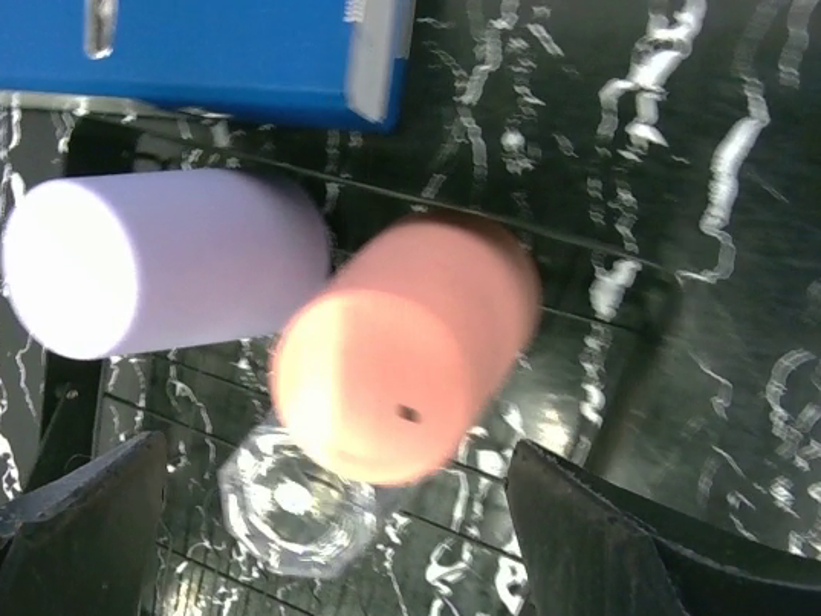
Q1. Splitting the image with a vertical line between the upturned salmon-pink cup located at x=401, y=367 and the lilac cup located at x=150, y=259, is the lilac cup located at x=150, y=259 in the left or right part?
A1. left

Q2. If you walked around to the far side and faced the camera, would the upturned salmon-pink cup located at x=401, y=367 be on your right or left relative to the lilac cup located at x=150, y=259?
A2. left

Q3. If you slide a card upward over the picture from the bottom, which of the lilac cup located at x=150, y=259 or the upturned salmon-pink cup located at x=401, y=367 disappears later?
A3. the lilac cup

